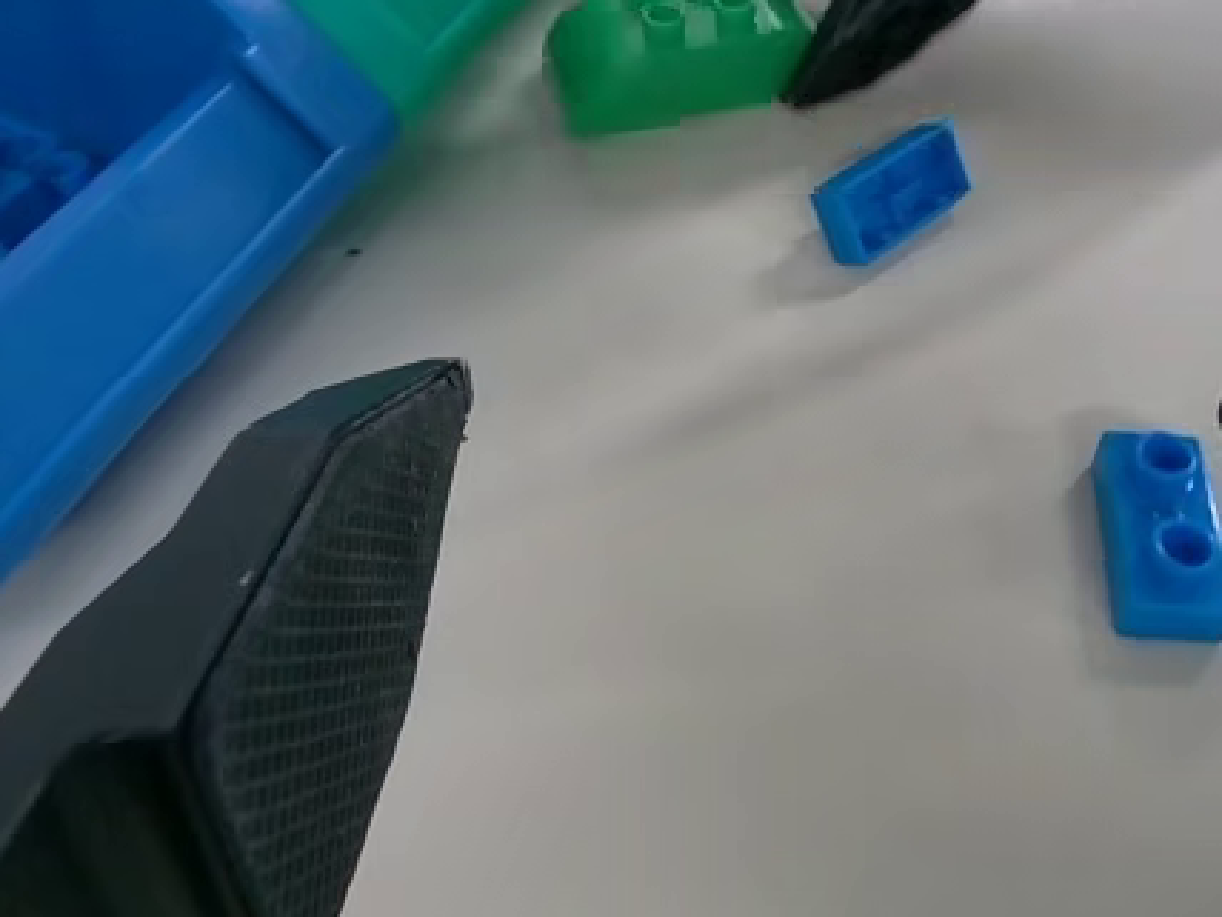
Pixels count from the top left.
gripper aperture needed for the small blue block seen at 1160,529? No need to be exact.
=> 17 millimetres
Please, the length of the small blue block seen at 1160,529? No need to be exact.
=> 32 millimetres
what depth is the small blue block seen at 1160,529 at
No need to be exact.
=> 165 millimetres
